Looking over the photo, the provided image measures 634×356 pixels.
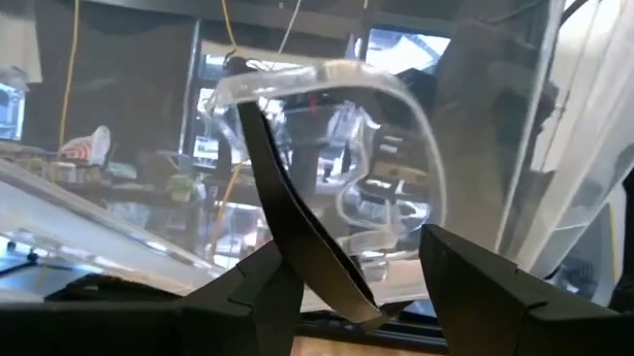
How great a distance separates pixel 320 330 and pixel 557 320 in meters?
0.602

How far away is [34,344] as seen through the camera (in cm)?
3.7

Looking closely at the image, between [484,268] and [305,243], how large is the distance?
0.040 meters

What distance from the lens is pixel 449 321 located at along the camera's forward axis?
0.268 feet

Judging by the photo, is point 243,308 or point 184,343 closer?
point 184,343

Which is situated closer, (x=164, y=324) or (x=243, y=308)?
(x=164, y=324)

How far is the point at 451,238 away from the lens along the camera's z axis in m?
0.088

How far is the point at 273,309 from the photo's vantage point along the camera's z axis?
69mm

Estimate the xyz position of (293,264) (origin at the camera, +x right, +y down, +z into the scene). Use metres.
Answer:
(-0.006, 0.021, 0.082)

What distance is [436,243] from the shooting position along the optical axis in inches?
3.50

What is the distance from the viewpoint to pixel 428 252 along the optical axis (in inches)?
3.71

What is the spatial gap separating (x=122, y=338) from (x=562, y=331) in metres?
0.058

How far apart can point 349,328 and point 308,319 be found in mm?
78

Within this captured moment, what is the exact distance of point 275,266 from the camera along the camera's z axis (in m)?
0.074

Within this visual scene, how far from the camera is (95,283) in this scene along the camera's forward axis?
0.638m

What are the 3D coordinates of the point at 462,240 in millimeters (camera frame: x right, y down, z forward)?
(38, 17, 87)

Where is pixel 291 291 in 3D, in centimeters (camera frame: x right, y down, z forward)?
(-0.6, 2.9, 8.5)

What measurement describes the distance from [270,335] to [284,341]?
13mm

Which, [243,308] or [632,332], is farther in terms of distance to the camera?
[243,308]

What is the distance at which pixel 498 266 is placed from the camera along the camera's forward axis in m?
0.071
